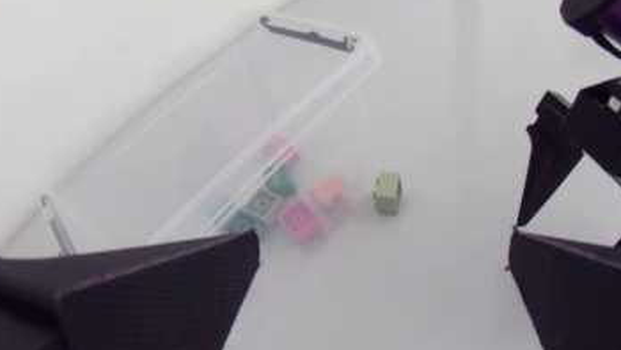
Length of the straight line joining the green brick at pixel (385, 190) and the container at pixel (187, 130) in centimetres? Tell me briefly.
approx 21.2 cm
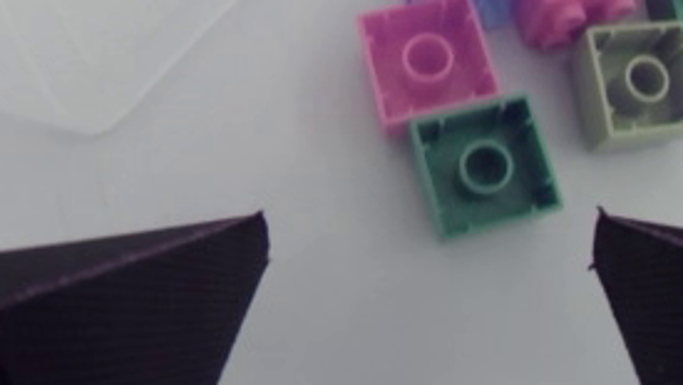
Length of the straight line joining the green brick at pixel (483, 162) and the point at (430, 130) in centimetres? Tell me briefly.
approx 1.6 cm
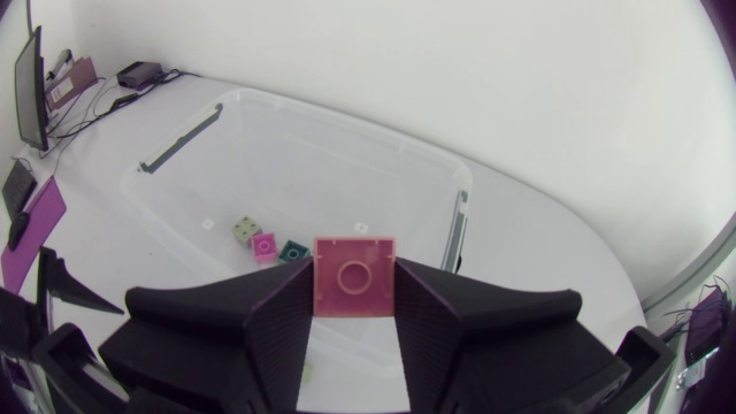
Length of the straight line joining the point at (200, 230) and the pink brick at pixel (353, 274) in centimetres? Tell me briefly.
approx 33.4 cm
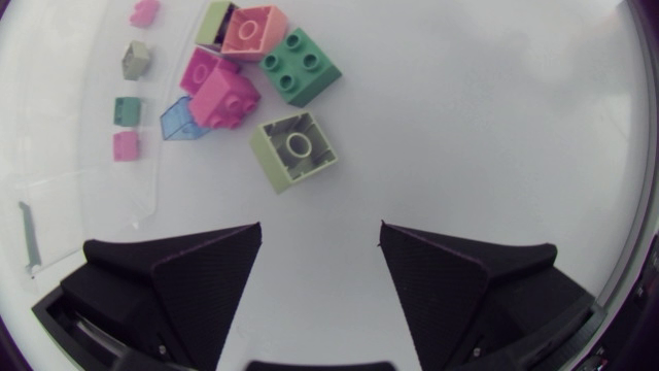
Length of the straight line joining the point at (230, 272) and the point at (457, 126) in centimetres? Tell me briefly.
approx 12.5 cm
